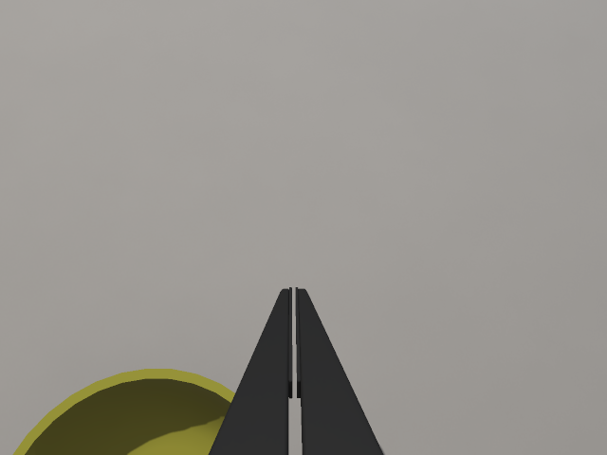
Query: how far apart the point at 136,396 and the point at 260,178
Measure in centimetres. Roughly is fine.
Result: I'd say 9 centimetres.
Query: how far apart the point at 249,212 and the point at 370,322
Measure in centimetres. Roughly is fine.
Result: I'd say 7 centimetres.
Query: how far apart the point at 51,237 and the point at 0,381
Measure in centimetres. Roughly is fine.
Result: I'd say 6 centimetres.
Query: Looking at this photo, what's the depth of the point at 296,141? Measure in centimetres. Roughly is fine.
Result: That's 18 centimetres.
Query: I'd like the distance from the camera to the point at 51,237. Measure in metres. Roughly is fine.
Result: I'd estimate 0.16 metres.
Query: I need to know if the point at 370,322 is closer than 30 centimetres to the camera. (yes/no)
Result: yes
